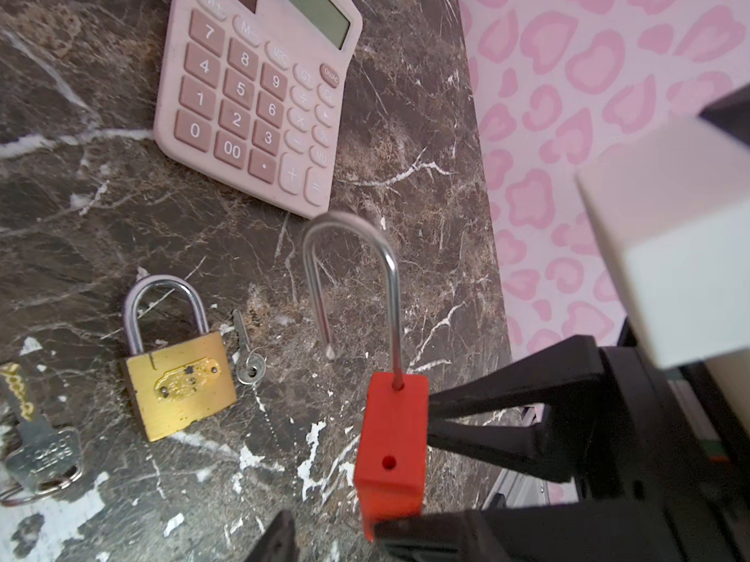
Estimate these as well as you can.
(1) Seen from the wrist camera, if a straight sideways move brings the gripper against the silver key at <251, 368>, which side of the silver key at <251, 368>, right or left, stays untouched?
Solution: Left.
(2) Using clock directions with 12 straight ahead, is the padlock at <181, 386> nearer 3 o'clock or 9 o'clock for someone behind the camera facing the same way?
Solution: 9 o'clock.
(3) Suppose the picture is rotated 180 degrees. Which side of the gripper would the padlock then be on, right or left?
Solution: Right.
